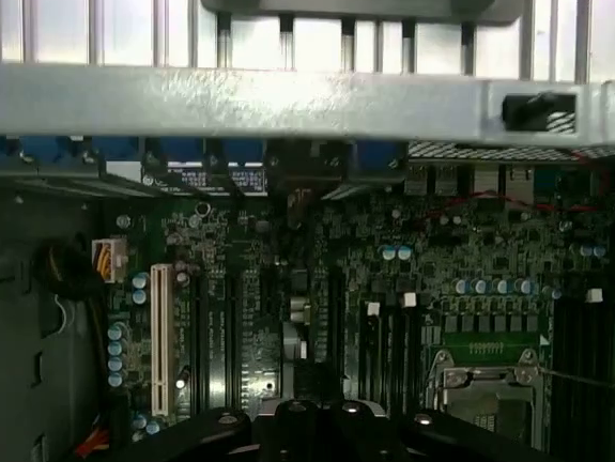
- hey which is further back, the surface at [605, 109] or the surface at [6, 432]
- Farther: the surface at [6, 432]
- In this picture, how far from the camera is the surface at [15, 104]? (in inches)
- Roughly 3.8 inches.
- How far from the camera would you say the surface at [420, 434] is? (in inches)
- 3.8 inches, roughly.
- Of the two, the surface at [431, 46] and the surface at [417, 172], which one is farther back?
- The surface at [431, 46], I'd say.
